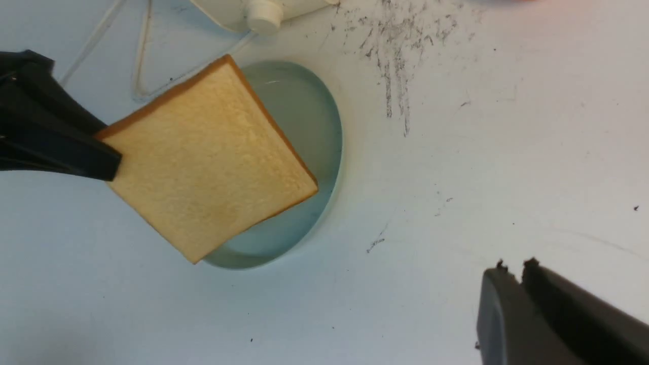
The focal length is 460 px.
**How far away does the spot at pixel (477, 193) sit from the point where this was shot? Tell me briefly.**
The camera is 31.3 cm from the spot at pixel (477, 193).

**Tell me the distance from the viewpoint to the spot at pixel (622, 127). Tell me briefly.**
Estimated at 27.9 cm.

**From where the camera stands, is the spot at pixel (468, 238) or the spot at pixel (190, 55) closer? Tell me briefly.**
The spot at pixel (468, 238), it seems.

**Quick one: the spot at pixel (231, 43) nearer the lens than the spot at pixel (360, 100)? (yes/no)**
No

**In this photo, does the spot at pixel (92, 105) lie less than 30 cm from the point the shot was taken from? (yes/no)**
No

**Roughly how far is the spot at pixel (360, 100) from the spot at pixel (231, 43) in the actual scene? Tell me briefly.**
Looks like 17.2 cm.

